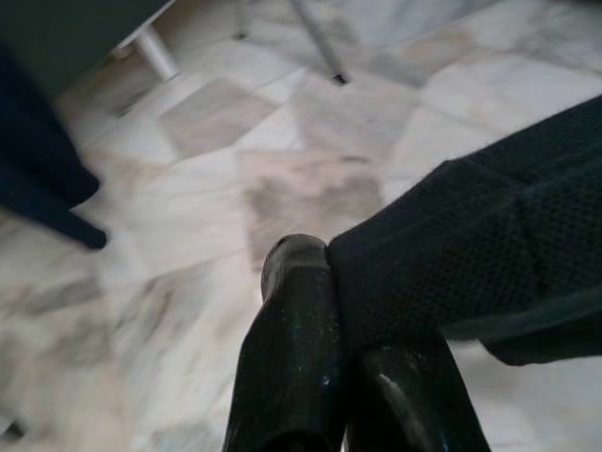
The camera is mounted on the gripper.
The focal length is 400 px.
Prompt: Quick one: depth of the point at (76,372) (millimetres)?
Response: 824

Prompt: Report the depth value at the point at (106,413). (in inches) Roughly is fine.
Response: 31

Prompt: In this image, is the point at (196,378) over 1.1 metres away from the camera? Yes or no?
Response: no

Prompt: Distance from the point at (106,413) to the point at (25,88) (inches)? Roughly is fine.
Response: 26

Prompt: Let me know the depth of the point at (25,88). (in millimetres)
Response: 780

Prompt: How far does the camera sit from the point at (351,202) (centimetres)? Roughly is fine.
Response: 85

